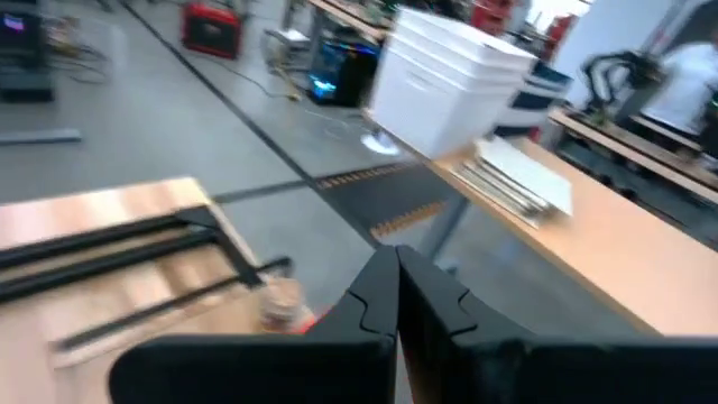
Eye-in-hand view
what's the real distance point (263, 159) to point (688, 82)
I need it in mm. 2940 mm
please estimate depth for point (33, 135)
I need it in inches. 65.9 in
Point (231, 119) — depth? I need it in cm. 240.8 cm
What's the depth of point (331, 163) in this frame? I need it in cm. 235.9 cm
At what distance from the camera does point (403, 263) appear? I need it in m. 0.091 m
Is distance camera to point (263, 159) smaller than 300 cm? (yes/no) Yes
